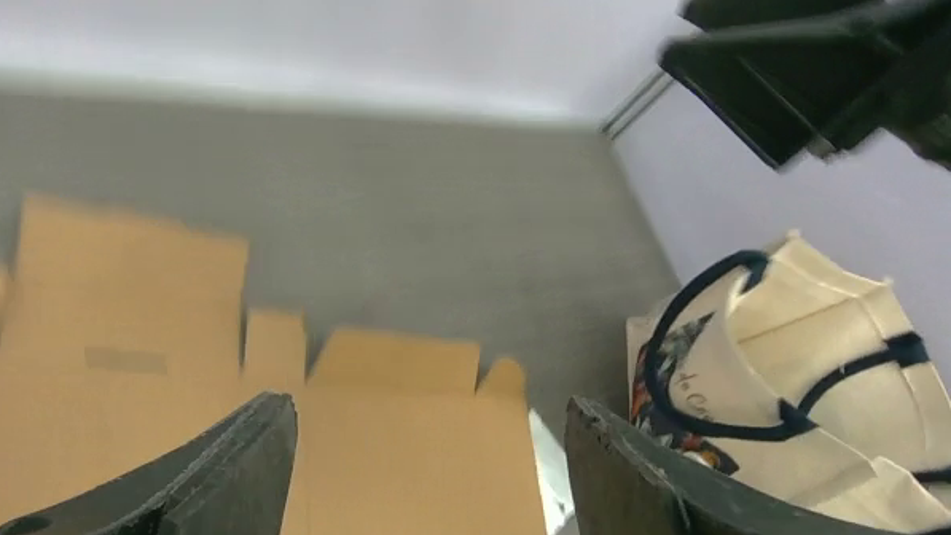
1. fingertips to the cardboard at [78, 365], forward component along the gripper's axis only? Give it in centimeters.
around 21.1cm
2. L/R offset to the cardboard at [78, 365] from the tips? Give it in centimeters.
28.2cm left
